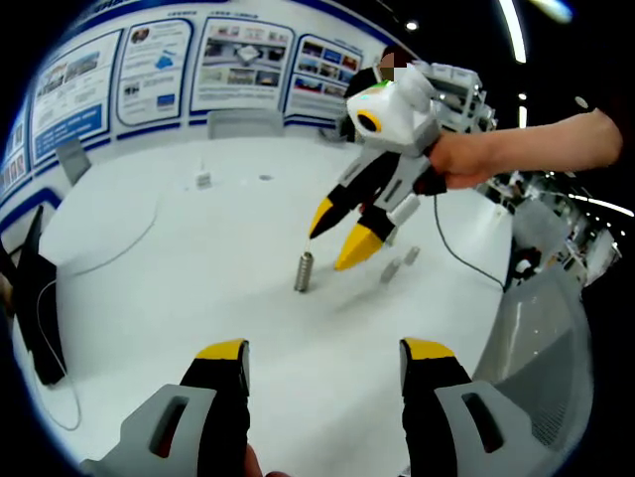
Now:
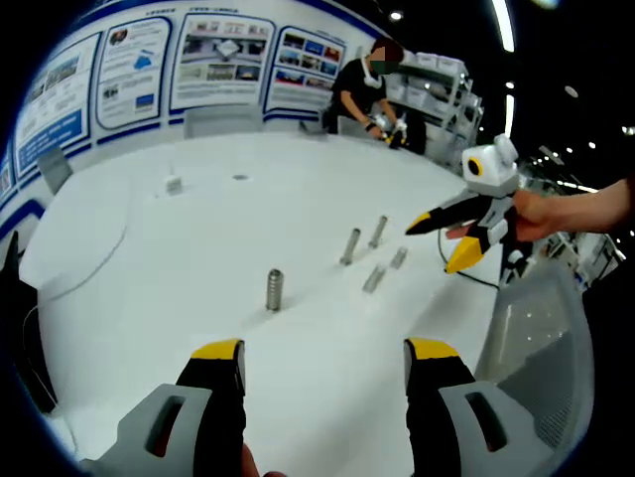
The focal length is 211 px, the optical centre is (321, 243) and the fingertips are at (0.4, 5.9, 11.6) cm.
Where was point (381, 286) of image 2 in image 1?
[395, 279]
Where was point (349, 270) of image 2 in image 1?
[367, 263]
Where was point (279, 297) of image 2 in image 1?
[307, 279]
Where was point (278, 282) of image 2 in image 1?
[309, 264]
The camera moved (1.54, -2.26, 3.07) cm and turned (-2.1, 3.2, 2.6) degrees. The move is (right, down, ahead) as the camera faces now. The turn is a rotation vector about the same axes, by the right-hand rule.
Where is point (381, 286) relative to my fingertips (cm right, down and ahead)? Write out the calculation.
Match in image 1: (395, 279)
Lens distortion: small
With the camera's turn undone = (395, 279) rotated by (2.1, -3.2, -2.6) degrees = (383, 267)
Disparity in y = 267 − 286 = -19 px
Pixels from centre = 267 − 243 = 24 px
Depth = (focal length × move down − pixels from centre × move ahead) ÷ disparity = (211 × (-2.26) − 24 × 3.07) ÷ (-19) = (-476.86 − 73.68) ÷ (-19) = -550.54 ÷ (-19) = 29.0 cm
Right of the camera ≈ 8.6 cm
Down from the camera ≈ 6.2 cm
Offset = (right, down, depth) − fingertips = (8.6, 6.2, 29.0) − (0.4, 5.9, 11.6) = (8.2, 0.3, 17.4) cm
Between the fingers? no
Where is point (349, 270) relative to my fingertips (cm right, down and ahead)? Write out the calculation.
Match in image 1: (367, 263)
Lens distortion: small
With the camera's turn undone = (367, 263) rotated by (2.1, -3.2, -2.6) degrees = (355, 253)
Disparity in y = 253 − 270 = -17 px
Pixels from centre = 253 − 243 = 10 px
Depth = (focal length × move down − pixels from centre × move ahead) ÷ disparity = (211 × (-2.26) − 10 × 3.07) ÷ (-17) = (-476.86 − 30.7) ÷ (-17) = -507.56 ÷ (-17) = 29.9 cm
Right of the camera ≈ 4.1 cm
Down from the camera ≈ 3.9 cm
Offset = (right, down, depth) − fingertips = (4.1, 3.9, 29.9) − (0.4, 5.9, 11.6) = (3.7, -2.0, 18.3) cm
Between the fingers? no
